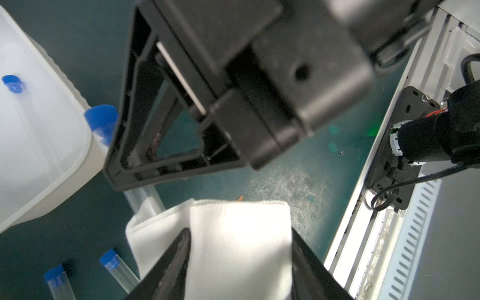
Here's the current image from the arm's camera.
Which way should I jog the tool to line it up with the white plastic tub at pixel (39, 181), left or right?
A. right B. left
B
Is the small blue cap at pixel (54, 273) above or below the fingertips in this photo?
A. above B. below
B
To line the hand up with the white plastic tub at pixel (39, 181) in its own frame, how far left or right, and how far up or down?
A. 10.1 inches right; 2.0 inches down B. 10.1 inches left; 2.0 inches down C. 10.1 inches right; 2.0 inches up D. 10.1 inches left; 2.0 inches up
B
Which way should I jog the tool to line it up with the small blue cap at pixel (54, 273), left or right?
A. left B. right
A
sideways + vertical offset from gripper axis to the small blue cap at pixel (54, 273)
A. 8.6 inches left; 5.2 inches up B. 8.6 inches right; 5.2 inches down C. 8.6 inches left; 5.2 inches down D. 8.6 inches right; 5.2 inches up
C
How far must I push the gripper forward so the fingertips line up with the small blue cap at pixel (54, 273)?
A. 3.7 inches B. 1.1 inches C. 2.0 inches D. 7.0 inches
C
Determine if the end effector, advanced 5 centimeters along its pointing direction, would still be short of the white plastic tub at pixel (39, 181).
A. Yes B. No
A
